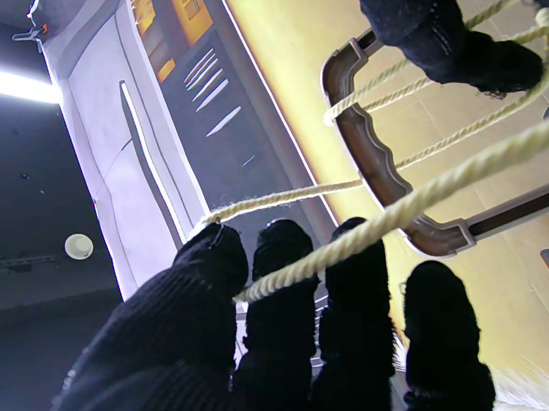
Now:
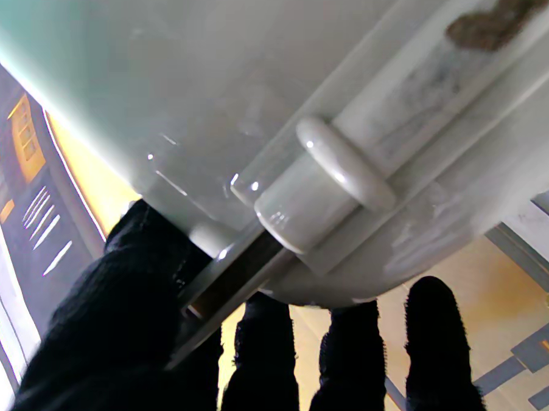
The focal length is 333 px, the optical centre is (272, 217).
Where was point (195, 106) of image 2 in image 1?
out of view
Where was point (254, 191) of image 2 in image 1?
out of view
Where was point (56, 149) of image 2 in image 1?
[226, 10]
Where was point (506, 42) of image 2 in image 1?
out of view
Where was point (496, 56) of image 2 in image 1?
out of view
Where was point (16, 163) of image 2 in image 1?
[176, 21]
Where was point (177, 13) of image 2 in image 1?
out of view
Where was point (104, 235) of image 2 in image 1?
[279, 103]
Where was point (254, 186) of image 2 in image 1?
out of view
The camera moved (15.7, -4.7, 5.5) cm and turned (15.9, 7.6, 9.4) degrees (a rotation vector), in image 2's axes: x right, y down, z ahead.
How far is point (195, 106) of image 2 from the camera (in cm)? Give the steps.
In image 1: out of view, so can't triangulate
Depth by eye ≈ 7.0 cm
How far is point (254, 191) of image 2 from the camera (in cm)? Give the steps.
In image 1: out of view, so can't triangulate
Depth by eye ≈ 7.2 cm
